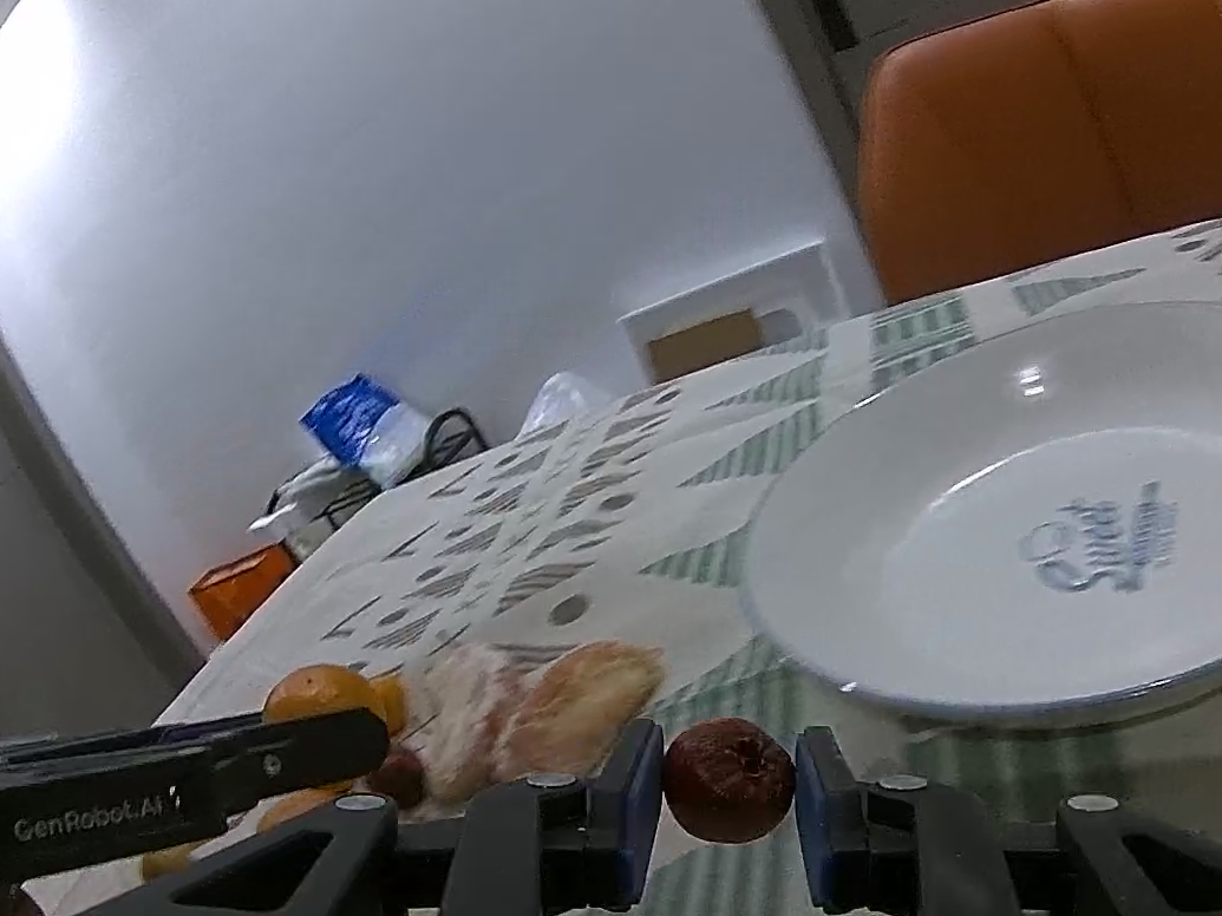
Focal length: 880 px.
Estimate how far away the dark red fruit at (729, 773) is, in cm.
13.3
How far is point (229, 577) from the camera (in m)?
2.324
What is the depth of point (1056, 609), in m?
0.241
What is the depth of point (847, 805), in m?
0.101
